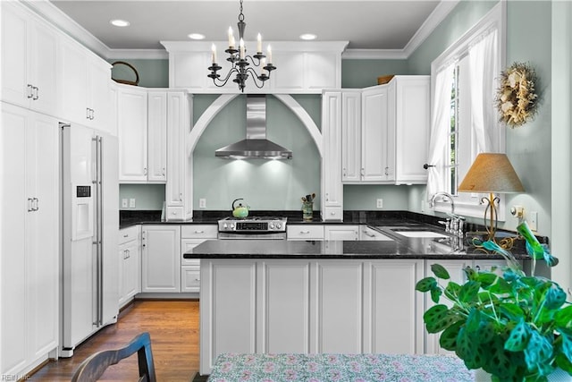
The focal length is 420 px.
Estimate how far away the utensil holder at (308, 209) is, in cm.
518.0
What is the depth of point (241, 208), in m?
5.090
